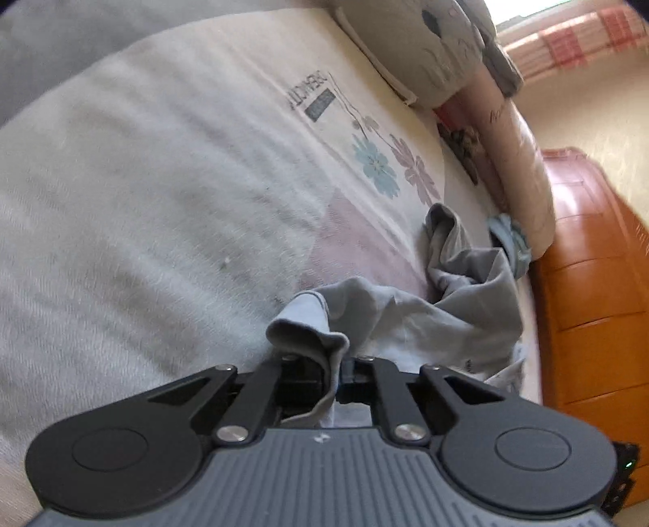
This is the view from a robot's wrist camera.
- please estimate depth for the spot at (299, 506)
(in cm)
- 3.9 cm
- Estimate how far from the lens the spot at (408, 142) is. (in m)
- 0.383 m
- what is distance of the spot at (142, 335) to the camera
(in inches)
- 3.8 in
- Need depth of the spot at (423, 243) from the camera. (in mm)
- 300 mm
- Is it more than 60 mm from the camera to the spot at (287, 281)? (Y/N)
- Y
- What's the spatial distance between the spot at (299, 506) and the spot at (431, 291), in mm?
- 264 mm
